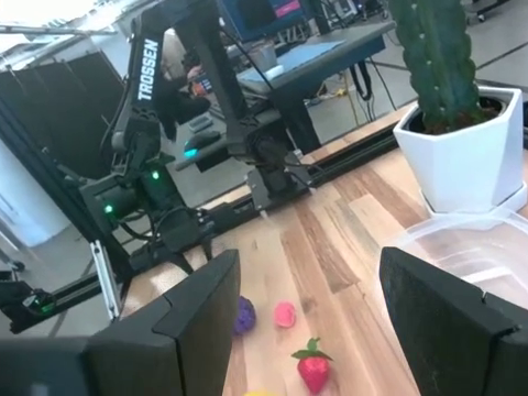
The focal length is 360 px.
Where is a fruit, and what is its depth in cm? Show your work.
Position in the image: (314, 364)
Edges: (300, 374), (329, 357)
Apparent span = √((329 - 300)² + (374 - 357)²) = 34 px
Actual span ≈ 3.3 cm
Distance from the camera = focal length · actual span / apparent span = 360 · 3.3 / 34 = 34.9 cm
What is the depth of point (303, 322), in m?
0.45
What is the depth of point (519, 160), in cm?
41.7
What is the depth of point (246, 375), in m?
0.42
